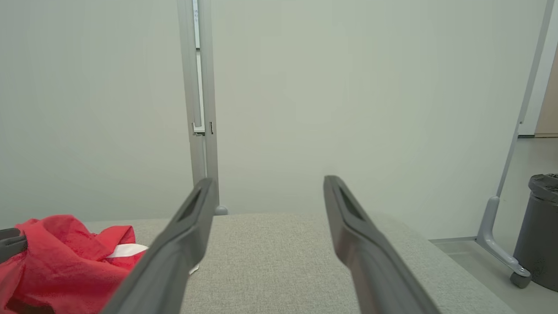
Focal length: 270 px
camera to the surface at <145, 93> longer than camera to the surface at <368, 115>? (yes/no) no
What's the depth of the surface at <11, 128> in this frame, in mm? 656 mm
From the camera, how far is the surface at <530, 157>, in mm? 2402 mm
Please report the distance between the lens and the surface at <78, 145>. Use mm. 700 mm
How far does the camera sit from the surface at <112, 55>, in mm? 660 mm
